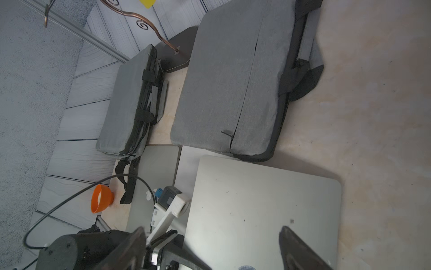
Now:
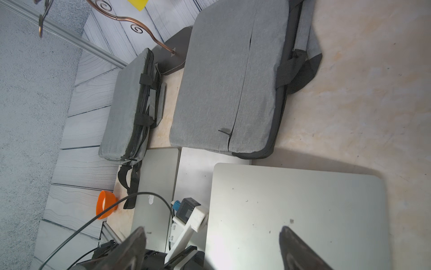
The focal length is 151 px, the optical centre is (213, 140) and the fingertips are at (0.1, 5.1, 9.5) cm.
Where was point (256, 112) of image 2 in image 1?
[258, 116]
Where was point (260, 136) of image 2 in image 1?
[261, 140]
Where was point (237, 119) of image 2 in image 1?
[239, 122]
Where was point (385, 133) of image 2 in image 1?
[378, 145]
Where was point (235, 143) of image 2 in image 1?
[237, 145]
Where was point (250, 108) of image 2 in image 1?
[252, 112]
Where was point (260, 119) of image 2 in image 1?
[262, 124]
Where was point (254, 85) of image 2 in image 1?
[258, 90]
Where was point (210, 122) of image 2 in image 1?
[212, 122]
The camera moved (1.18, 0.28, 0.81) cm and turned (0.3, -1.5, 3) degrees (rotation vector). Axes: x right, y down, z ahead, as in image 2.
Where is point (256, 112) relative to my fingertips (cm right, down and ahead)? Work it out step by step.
Match in image 1: (258, 116)
Lens distortion: small
With the camera's turn undone = (258, 116) rotated by (-0.3, 1.5, -3) degrees = (261, 114)
Parallax in x = 261 - 256 = 5 px, too small to triangulate
Estimated depth ≈ 24.8 cm
Right of the camera ≈ 7.0 cm
Down from the camera ≈ -4.3 cm
Offset = (right, down, depth) - fingertips = (7.0, -4.3, 24.8) - (0.1, 5.1, 9.5) = (6.9, -9.4, 15.3) cm
Between the fingers? no
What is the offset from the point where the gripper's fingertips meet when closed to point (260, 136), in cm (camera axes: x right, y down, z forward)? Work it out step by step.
Match in image 1: (261, 140)
Lens distortion: small
With the camera's turn undone = (261, 140) rotated by (-0.3, 1.5, -3) degrees = (265, 138)
Parallax in x = 265 - 260 = 5 px, too small to triangulate
Estimated depth ≈ 23.4 cm
Right of the camera = (x - centre x) × depth / focal length = (260 - 213) × 23.4 / 151 = 7.3 cm
Down from the camera = (y - centre y) × depth / focal length = (136 - 140) × 23.4 / 151 = -0.6 cm
Offset = (right, down, depth) - fingertips = (7.3, -0.6, 23.4) - (0.1, 5.1, 9.5) = (7.2, -5.7, 13.9) cm
Between the fingers? no
